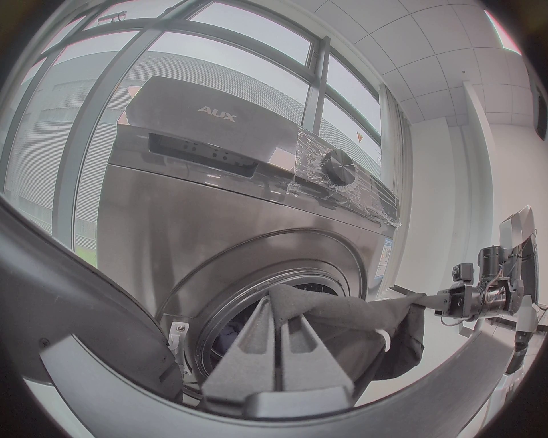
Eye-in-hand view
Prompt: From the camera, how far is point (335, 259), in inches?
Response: approx. 9.8 inches

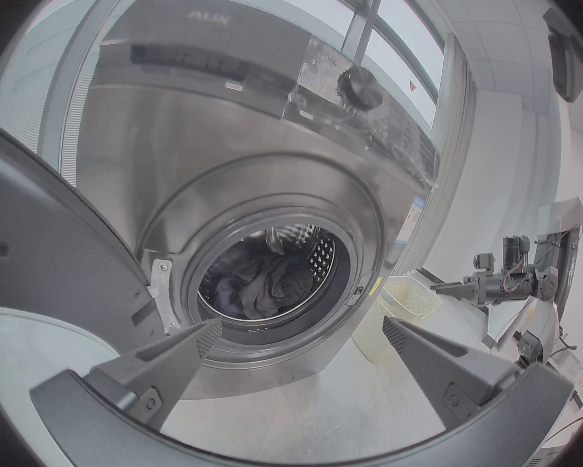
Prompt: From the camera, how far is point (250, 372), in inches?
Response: approx. 13.9 inches

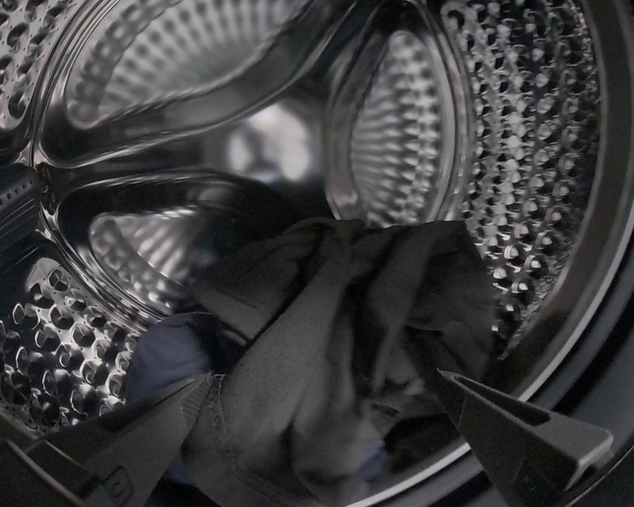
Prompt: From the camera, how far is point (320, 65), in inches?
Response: approx. 6.5 inches

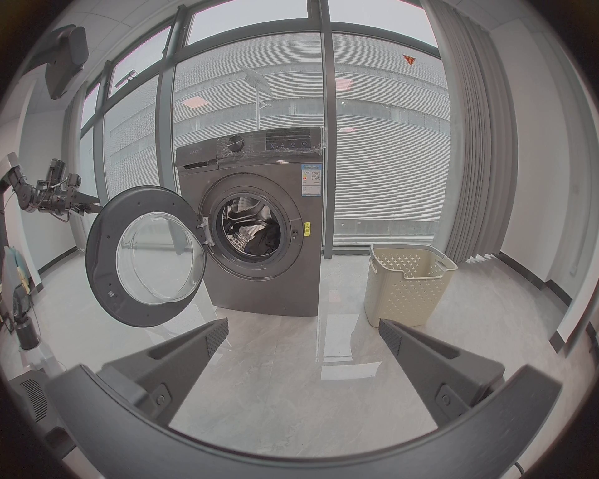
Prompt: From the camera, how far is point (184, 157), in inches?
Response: approx. 20.2 inches

